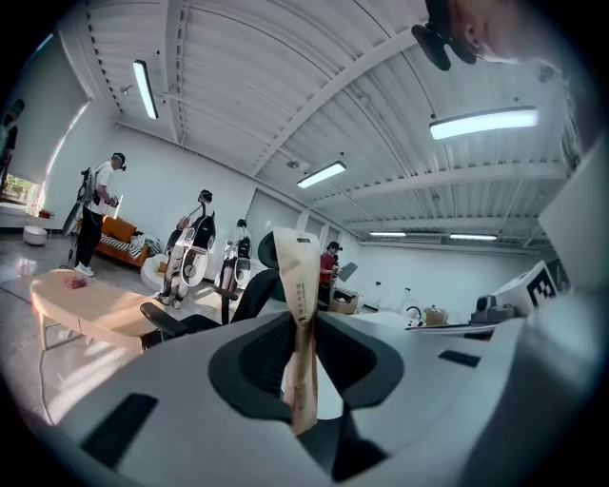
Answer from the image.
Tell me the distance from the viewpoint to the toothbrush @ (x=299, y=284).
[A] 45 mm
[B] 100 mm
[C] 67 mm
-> [B] 100 mm
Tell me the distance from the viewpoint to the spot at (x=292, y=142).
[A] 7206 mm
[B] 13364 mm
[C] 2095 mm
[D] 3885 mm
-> [C] 2095 mm
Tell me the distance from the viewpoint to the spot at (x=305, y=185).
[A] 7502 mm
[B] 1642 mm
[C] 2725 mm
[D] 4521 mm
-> [C] 2725 mm
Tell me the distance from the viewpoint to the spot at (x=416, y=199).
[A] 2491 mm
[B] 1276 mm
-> [A] 2491 mm
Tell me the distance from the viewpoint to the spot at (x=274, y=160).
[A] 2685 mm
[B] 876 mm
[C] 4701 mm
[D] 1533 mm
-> [A] 2685 mm
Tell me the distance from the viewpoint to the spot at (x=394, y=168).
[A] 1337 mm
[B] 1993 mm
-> [B] 1993 mm
